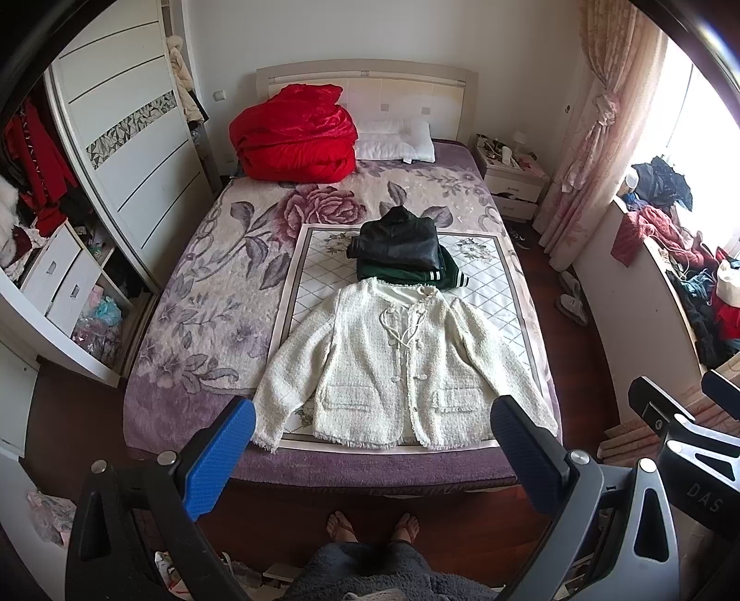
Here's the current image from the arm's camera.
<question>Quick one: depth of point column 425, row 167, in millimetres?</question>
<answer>about 1381 mm</answer>
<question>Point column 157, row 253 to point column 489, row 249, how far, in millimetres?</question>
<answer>about 1865 mm</answer>
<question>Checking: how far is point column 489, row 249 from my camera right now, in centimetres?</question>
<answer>about 105.7 cm</answer>
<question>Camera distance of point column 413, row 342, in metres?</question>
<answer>about 0.830 m</answer>
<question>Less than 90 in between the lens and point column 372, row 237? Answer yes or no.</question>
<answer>yes</answer>
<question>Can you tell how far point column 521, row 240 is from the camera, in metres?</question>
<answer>about 2.076 m</answer>
